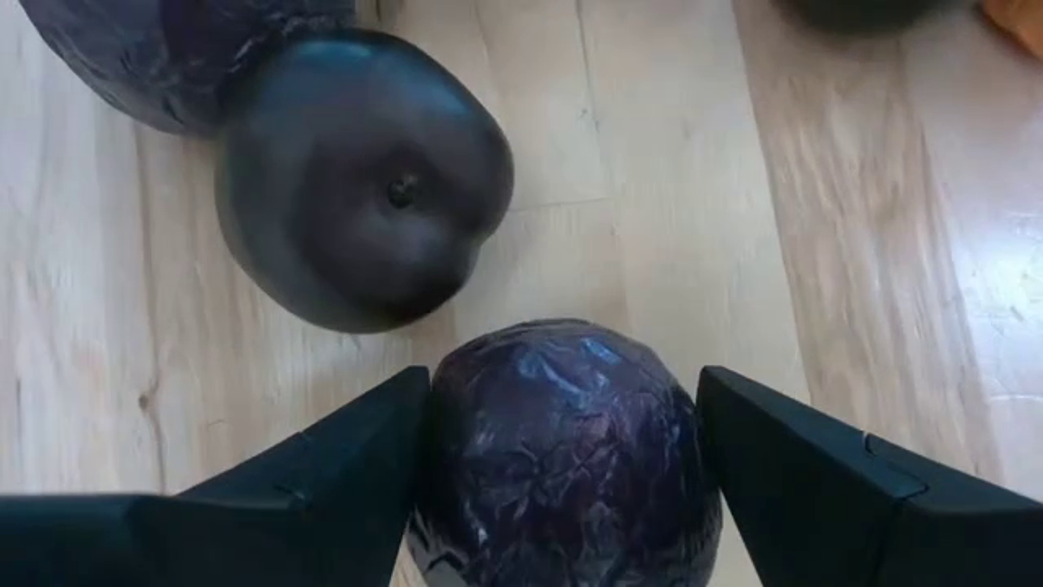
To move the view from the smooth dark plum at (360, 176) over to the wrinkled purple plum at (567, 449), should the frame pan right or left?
Right

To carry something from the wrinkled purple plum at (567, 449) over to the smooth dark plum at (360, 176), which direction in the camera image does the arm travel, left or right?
Left

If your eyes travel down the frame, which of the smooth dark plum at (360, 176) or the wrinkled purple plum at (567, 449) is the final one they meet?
The wrinkled purple plum

